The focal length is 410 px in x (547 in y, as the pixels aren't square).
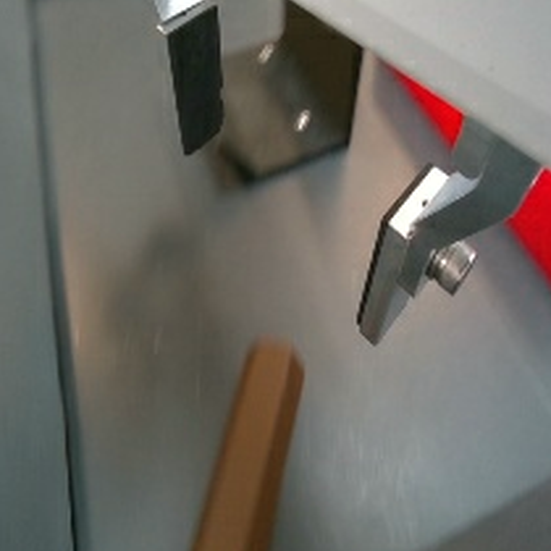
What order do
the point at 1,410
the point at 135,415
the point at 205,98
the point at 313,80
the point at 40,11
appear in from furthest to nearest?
the point at 40,11 > the point at 313,80 > the point at 135,415 > the point at 1,410 > the point at 205,98

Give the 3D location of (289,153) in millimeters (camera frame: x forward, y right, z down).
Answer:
(308, 10, -68)

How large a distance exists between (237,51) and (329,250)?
0.598 feet

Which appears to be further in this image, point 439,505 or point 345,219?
point 345,219

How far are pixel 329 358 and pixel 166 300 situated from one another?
0.343 feet

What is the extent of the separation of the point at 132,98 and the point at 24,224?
13.4 cm

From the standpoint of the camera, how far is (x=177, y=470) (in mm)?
208

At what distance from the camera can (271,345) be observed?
8.25 inches

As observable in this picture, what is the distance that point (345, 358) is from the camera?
23.9cm

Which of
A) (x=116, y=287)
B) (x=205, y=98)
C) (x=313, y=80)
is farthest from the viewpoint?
(x=313, y=80)

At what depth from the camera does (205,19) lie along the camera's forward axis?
15.4 cm

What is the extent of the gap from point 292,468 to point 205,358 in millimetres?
69

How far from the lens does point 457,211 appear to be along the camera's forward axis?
100 mm

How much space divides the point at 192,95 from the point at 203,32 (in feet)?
0.060

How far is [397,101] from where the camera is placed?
1.146 ft

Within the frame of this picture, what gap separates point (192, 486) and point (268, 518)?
4.4 centimetres

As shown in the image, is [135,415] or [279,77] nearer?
[135,415]

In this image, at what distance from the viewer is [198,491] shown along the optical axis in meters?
0.204

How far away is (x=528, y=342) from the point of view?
0.245 metres

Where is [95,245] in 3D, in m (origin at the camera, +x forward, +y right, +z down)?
(0.276, -0.123, -0.016)

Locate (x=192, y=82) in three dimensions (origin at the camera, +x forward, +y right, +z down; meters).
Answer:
(0.161, -0.033, -0.057)

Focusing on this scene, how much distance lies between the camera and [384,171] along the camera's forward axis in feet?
1.017

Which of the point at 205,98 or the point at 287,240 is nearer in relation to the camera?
the point at 205,98
